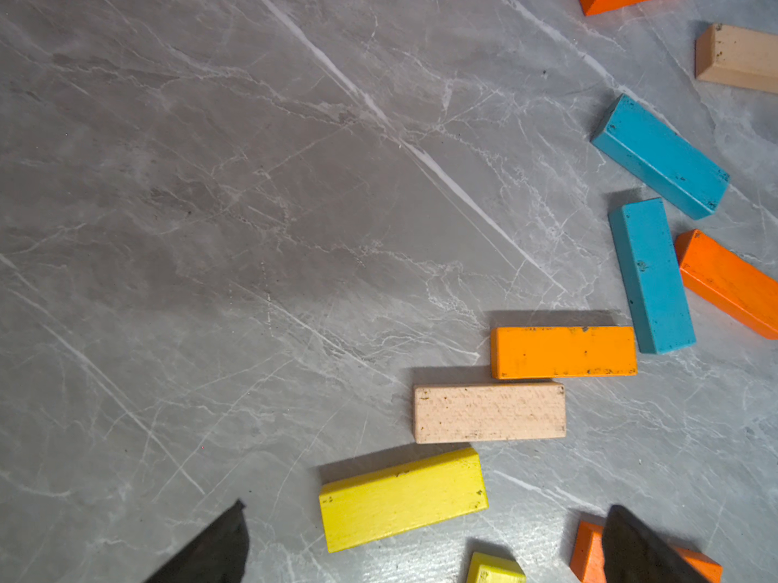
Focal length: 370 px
Operator: which one closer to gripper, the orange block @ x=720, y=277 or the yellow block @ x=372, y=506? Tell me briefly.
Robot: The yellow block.
